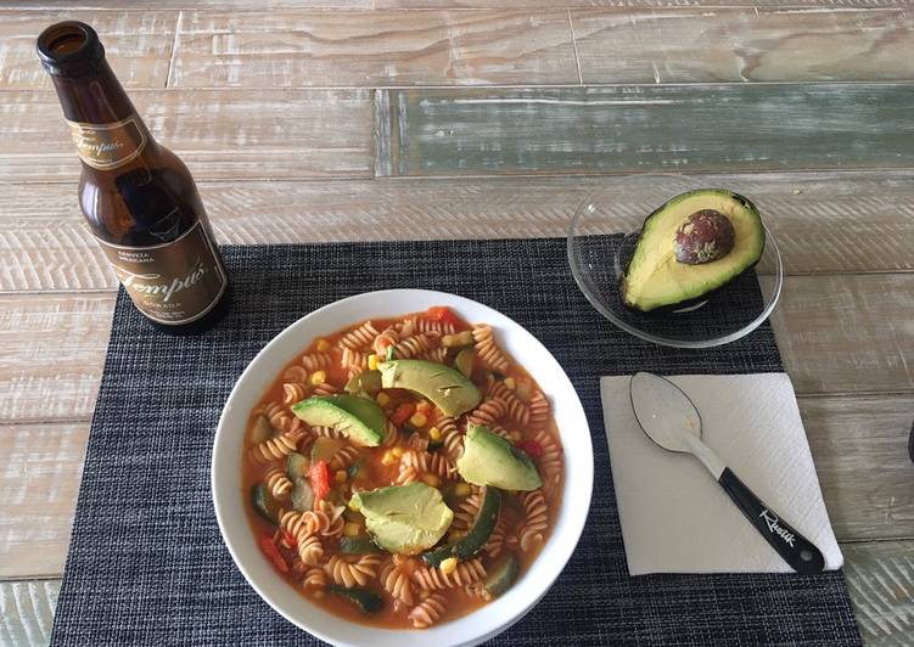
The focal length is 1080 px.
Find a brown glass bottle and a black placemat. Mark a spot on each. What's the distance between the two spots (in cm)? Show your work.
Brown glass bottle: pixel (135, 190), depth ≈ 60.6 cm
Black placemat: pixel (192, 380), depth ≈ 66.5 cm
Gap across the image ≈ 11.1 cm
Depth gap = 66.5 − 60.6 = 5.9 cm
Distance = √(gap across the image² + depth gap²) = √(11.1² + 5.9²) = 12.6 cm
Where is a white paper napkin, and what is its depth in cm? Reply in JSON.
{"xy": [694, 498], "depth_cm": 62.3}
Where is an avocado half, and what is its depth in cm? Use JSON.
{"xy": [682, 277], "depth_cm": 66.2}
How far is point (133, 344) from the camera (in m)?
0.68
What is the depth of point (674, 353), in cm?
68.2
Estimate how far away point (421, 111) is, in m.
0.84
